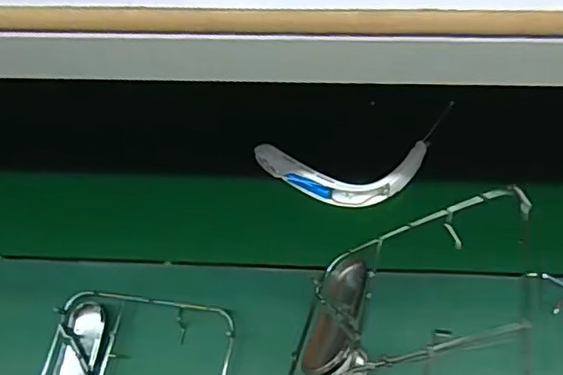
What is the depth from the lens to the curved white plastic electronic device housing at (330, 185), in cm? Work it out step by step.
Edge pixels: (254, 157), (426, 154)
Real span across the line of sight ≈ 23.6 cm
Span in pixels = √((426 − 254)² + (157 − 154)²) = 172 px
Focal length ≈ 540 px
Distance = focal length × real span ÷ span in pixels = 540 × 23.6 ÷ 172 = 74.1 cm
